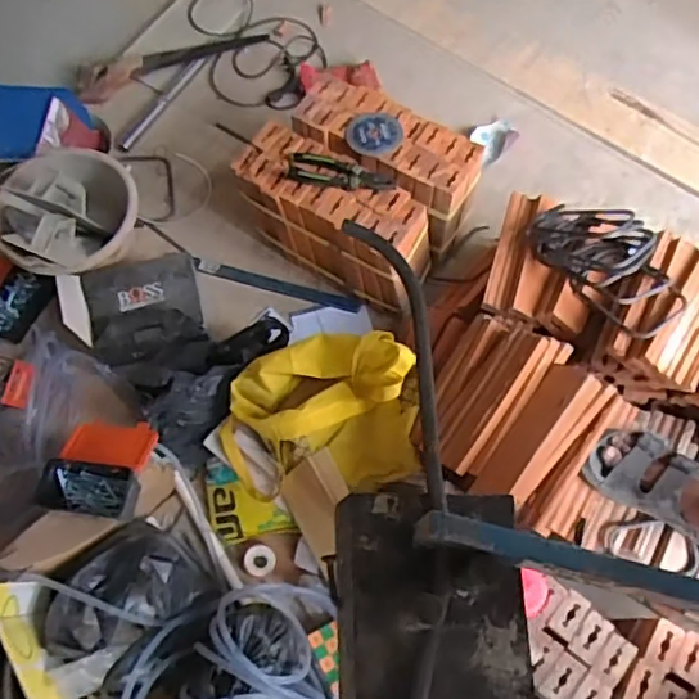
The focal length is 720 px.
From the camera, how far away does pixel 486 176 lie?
4.939 feet

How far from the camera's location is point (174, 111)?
1572 millimetres

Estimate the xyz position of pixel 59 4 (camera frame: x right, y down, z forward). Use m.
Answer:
(-0.697, -0.830, 1.738)

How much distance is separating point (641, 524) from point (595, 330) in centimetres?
29.8

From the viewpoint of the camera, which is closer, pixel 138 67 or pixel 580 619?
pixel 580 619

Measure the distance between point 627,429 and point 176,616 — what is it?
0.737m

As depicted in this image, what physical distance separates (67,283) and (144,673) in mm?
685

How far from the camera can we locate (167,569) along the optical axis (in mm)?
1061

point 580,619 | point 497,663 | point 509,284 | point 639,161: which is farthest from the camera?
point 639,161

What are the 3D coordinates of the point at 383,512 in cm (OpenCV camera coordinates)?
(1.5, 7.4, 32.9)

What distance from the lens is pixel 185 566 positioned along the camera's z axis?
1.083 meters

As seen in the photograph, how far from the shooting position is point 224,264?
144.7 cm

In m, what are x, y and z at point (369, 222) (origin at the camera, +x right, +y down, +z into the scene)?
(0.034, -0.216, 1.235)

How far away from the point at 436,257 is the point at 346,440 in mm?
404

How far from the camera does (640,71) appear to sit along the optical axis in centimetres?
162.7

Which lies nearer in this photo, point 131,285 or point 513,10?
point 131,285

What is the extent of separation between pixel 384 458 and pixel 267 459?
207 millimetres

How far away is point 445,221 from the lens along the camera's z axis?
1292 mm

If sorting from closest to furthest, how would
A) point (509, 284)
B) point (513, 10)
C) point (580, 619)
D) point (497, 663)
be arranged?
point (497, 663) < point (580, 619) < point (509, 284) < point (513, 10)

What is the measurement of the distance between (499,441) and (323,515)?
0.320m

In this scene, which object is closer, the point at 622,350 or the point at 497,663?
the point at 497,663

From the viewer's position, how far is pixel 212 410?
1.270 metres

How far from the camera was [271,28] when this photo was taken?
164.8 cm
